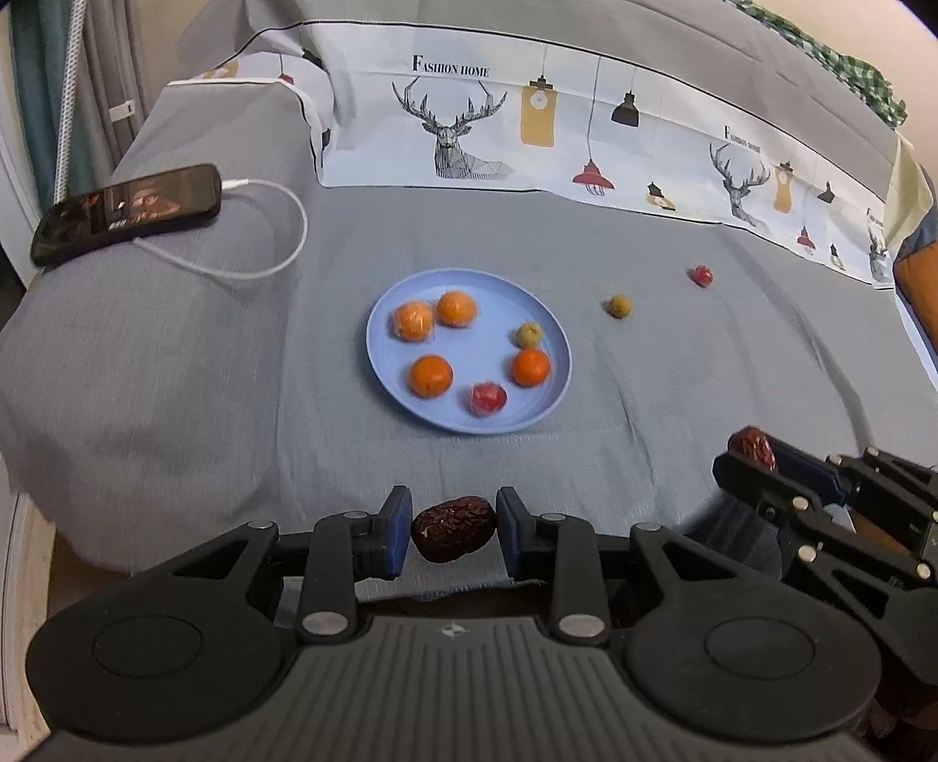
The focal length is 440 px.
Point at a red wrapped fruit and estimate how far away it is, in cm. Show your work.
Pixel: (487, 399)
Edges: (467, 407), (504, 390)
Size in the image = √((504 − 467)² + (407 − 390)²) = 41 px
Actual size ≈ 3.6 cm
Distance = focal length × actual size ÷ size in the image = 440 × 3.6 ÷ 41 = 38.6 cm
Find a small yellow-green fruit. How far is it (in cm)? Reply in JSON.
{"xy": [529, 334], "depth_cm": 43.3}
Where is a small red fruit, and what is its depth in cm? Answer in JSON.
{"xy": [701, 276], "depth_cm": 56.6}
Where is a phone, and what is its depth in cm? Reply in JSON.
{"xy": [126, 211], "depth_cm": 23.6}
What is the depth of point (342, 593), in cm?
6.9
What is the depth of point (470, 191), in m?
0.600
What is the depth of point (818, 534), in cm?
10.7
